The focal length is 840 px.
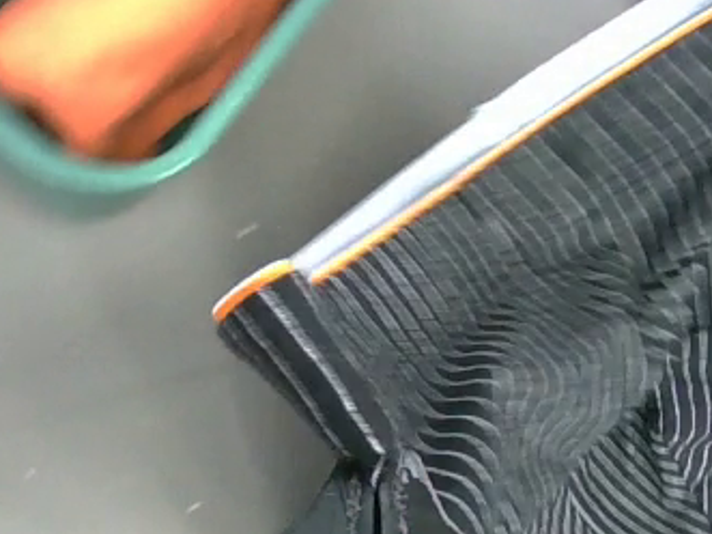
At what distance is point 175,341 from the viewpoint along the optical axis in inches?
10.74

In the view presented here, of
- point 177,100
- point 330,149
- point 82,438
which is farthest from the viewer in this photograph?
point 330,149

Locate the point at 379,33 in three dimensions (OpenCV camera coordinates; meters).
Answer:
(0.009, -0.084, 0.318)

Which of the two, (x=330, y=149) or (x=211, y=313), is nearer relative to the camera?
(x=211, y=313)

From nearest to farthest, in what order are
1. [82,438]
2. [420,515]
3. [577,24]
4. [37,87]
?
1. [420,515]
2. [37,87]
3. [82,438]
4. [577,24]

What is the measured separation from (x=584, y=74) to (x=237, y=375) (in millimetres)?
150

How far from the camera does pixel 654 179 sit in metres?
0.197

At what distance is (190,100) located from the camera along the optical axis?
9.20 inches

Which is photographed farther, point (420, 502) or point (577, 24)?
point (577, 24)

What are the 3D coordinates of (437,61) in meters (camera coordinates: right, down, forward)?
(0.031, -0.076, 0.325)

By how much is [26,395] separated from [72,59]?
10.3 centimetres

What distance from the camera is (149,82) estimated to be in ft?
0.730

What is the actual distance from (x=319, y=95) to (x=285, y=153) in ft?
0.084

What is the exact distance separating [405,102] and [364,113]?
17 mm

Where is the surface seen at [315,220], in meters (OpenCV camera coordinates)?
(-0.014, -0.015, 0.297)

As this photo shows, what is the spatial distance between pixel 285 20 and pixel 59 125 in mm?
61

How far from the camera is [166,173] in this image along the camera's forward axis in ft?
0.638

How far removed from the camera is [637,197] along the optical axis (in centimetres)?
19.7

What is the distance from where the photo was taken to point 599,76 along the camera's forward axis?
185mm

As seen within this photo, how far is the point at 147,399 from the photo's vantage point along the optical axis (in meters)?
0.266

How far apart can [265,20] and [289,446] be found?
13.4 cm

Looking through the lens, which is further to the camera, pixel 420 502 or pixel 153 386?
pixel 153 386

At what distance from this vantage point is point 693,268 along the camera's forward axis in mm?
208
